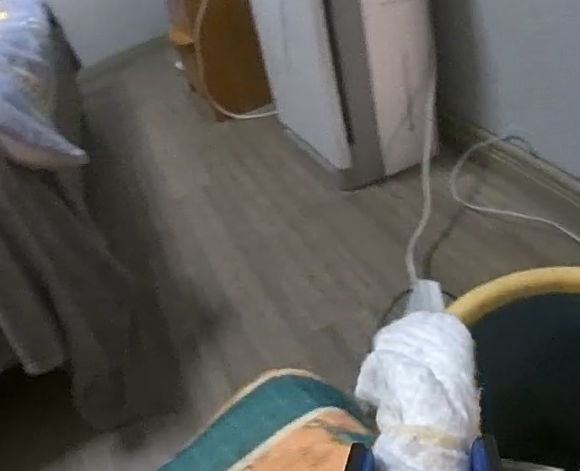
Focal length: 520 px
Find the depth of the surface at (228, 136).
Somewhere near 144.8 centimetres.
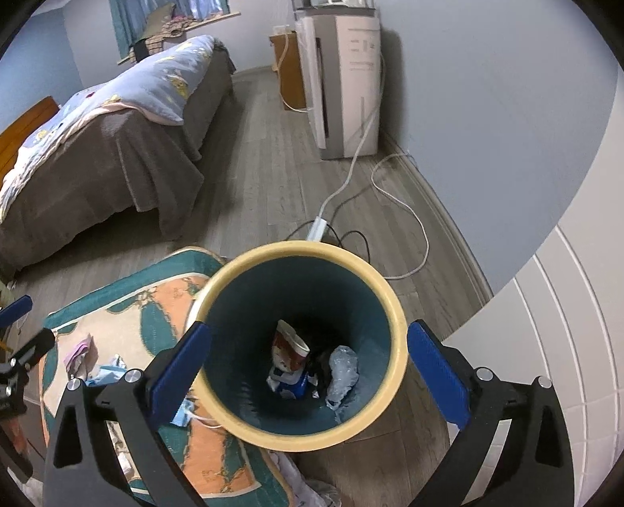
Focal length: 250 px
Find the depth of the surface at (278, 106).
Somewhere near 137.4 centimetres.
